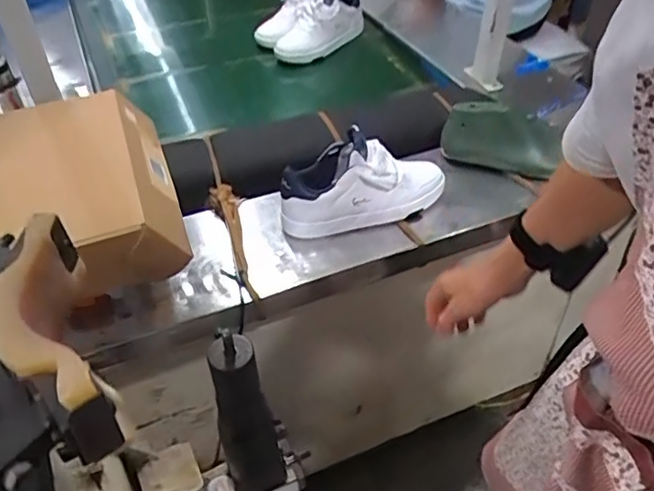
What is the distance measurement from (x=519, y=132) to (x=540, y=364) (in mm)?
662

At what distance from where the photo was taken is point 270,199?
101.2 centimetres

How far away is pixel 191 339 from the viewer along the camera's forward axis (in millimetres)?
846

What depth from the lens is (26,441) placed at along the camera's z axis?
1.160 feet

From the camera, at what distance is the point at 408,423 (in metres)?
1.38

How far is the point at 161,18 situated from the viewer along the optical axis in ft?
6.25

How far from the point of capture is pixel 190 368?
0.95 metres

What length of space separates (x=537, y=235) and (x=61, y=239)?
0.46 metres

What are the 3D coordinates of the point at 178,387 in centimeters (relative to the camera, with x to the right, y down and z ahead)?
(-24.6, 23.5, 97.1)

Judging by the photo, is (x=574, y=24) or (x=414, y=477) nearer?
(x=414, y=477)

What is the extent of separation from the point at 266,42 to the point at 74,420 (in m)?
1.34

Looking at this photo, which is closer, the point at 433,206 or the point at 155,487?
the point at 155,487

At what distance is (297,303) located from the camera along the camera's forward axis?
2.903ft

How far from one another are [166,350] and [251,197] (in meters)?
0.33

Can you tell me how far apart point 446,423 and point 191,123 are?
97.7 centimetres

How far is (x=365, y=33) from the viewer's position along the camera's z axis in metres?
1.56

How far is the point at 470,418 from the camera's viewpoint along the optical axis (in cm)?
146.3

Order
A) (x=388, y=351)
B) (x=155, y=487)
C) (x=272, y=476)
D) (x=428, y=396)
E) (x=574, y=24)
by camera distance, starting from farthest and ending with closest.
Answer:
(x=574, y=24), (x=428, y=396), (x=388, y=351), (x=272, y=476), (x=155, y=487)

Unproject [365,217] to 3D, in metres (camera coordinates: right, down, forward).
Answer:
(0.062, -0.045, 0.941)

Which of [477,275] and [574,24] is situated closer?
[477,275]

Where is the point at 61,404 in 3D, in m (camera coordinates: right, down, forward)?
(-0.155, 0.093, 0.343)

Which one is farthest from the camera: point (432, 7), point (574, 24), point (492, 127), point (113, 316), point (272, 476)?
point (574, 24)

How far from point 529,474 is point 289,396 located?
0.53 metres
